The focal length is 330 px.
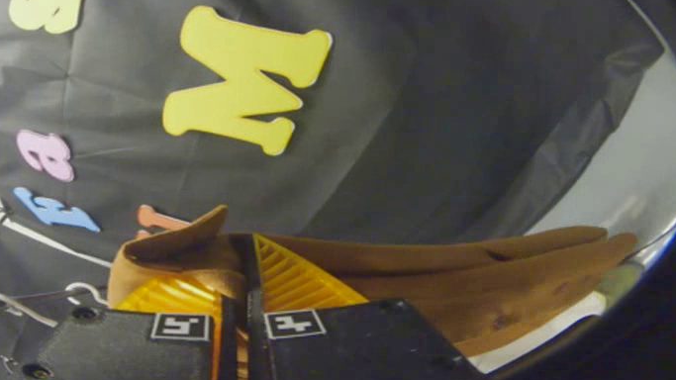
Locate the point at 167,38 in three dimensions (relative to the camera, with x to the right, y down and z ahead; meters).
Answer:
(-0.276, -0.291, 0.417)

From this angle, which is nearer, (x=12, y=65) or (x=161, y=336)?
(x=161, y=336)

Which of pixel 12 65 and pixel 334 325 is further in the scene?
pixel 12 65

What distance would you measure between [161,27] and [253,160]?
13.58 inches

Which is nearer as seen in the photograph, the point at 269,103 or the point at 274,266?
the point at 274,266

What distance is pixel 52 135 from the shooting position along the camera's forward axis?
0.495 m

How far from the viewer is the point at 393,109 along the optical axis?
571 millimetres

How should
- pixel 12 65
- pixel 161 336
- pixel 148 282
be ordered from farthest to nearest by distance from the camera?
pixel 12 65, pixel 148 282, pixel 161 336

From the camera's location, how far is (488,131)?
62.3 centimetres

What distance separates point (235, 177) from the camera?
2.103 ft

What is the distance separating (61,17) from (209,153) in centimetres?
45.2

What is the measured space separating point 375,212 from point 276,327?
0.657 meters

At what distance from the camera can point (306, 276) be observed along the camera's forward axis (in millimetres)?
112

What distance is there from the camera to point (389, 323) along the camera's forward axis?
80 mm

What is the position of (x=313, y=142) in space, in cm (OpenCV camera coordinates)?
(-4.7, -10.5, 60.8)

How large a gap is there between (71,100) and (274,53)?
45.4 centimetres

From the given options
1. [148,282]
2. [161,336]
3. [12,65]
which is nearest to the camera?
[161,336]

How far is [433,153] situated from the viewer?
65.0 cm

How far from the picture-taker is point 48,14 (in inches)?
12.55

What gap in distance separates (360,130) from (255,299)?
0.540 m

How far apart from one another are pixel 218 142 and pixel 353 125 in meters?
0.268

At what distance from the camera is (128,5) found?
35.4 cm

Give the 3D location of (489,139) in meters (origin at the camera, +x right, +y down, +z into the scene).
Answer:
(0.343, -0.103, 0.640)
